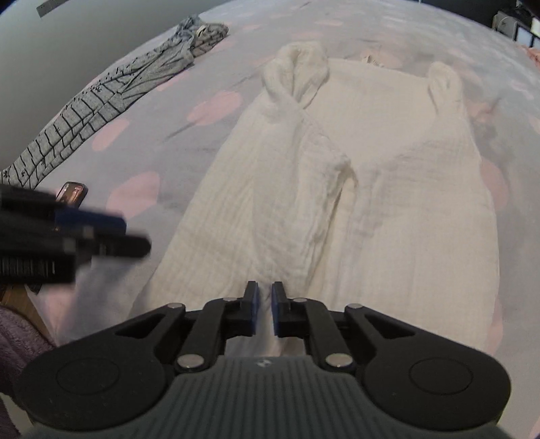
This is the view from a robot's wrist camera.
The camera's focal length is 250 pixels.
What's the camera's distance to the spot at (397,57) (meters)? about 0.315 meters
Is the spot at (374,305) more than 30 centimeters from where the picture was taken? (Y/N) N
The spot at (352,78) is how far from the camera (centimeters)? about 28.2 centimeters
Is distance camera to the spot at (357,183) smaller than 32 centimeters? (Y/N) Y
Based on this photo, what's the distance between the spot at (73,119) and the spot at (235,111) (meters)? about 0.351 meters
